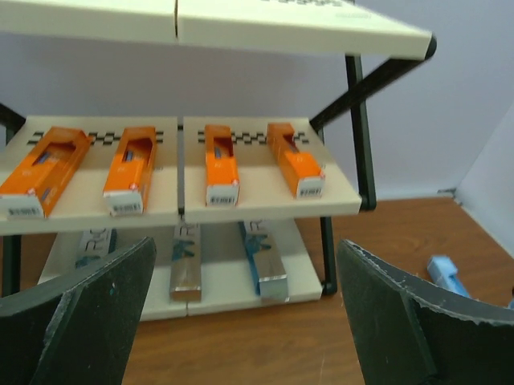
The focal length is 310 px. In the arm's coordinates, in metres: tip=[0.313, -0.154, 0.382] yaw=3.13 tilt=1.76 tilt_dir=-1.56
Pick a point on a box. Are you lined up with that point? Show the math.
Box: pixel (30, 192)
Going straight down, the gripper lands: below the image
Gap right in the image: about -0.211 m
Gap up in the image: about 0.146 m
Image right, in the arm's axes = (cos(yaw), sin(yaw)) = (cos(3.13), sin(3.13)) = (-1.000, 0.012)
Image up, in the arm's axes = (-sin(yaw), cos(yaw)) = (-0.012, -1.000)
Move = gap right * image right + gap up * image up = -0.211 * (-1.000, 0.012) + 0.146 * (-0.012, -1.000) = (0.209, -0.149) m
Goal = tip + move = (0.313, -0.154) + (0.209, -0.149) = (0.522, -0.303) m
Distance to move = sqrt(0.209^2 + (-0.149)^2) = 0.257 m
Lined up (within 0.02 m)? 0.257 >= 0.02, so no
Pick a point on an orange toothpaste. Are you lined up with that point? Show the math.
Orange toothpaste: pixel (302, 172)
Going straight down, the gripper lands: below the image
Gap right in the image: about 0.071 m
Gap up in the image: about 0.224 m
Image right, in the arm's axes = (cos(yaw), sin(yaw)) = (cos(3.13), sin(3.13)) = (-1.000, 0.012)
Image up, in the arm's axes = (-sin(yaw), cos(yaw)) = (-0.012, -1.000)
Move = gap right * image right + gap up * image up = 0.071 * (-1.000, 0.012) + 0.224 * (-0.012, -1.000) = (-0.074, -0.223) m
Goal = tip + move = (0.313, -0.154) + (-0.074, -0.223) = (0.239, -0.377) m
Distance to move = sqrt((-0.074)^2 + (-0.223)^2) = 0.235 m
Lined up (within 0.02 m)? 0.235 >= 0.02, so no
